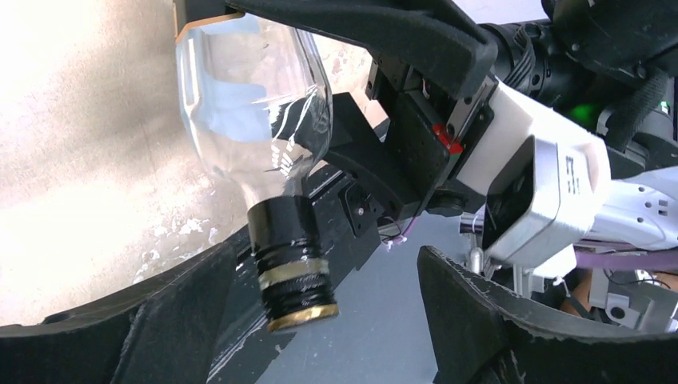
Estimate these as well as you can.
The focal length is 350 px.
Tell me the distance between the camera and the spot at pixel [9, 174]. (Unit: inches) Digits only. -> 7.5
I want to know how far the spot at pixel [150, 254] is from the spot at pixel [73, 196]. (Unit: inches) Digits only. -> 2.5
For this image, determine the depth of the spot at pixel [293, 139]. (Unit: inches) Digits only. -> 5.9
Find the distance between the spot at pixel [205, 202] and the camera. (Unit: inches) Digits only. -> 11.3
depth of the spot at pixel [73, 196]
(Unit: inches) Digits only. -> 8.4
